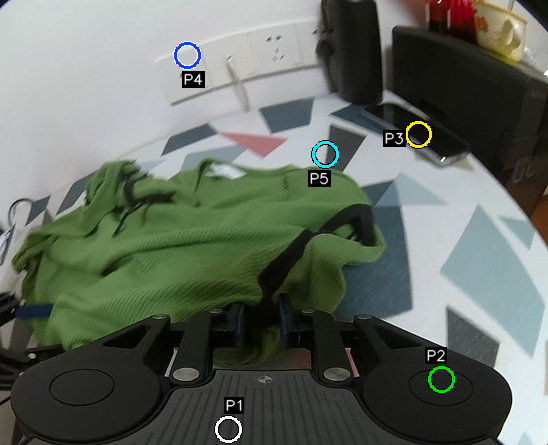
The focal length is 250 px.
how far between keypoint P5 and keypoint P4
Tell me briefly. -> Approximately 31.1 cm.
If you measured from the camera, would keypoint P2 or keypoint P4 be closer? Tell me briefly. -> Keypoint P2 is closest.
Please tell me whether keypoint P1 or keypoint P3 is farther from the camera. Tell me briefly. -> It's keypoint P3.
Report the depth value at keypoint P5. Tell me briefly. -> Roughly 30.7 cm from the viewpoint.
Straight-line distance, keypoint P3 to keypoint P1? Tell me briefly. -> Approximately 37.4 cm.
